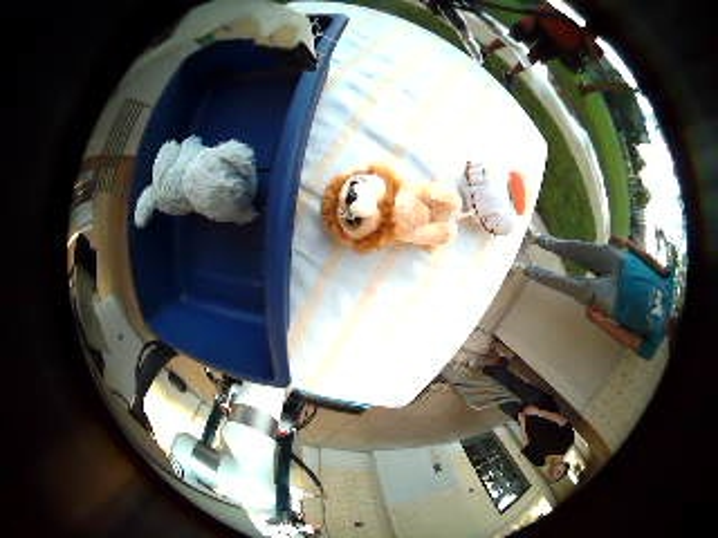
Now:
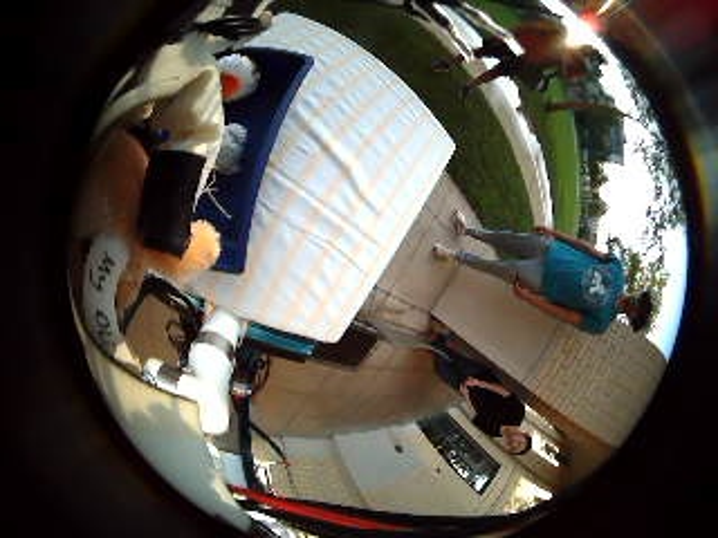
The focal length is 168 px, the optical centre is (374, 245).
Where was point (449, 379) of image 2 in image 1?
[507, 406]
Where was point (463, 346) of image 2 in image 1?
[525, 370]
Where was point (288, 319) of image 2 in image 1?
[347, 391]
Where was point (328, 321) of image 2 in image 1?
[399, 390]
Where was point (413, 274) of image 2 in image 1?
hidden
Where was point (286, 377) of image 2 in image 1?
hidden
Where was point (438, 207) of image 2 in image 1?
hidden
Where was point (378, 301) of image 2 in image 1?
hidden
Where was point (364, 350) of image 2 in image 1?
hidden
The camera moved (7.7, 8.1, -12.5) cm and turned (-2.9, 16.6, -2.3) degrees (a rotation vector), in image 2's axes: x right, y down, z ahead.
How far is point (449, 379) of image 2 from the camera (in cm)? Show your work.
Same point in image 1: (507, 406)
Lens distortion: too large to triangulate
Estimated depth ≈ 129.1 cm
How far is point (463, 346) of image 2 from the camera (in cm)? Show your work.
Same point in image 1: (525, 370)
Lens distortion: too large to triangulate
Estimated depth ≈ 141.8 cm
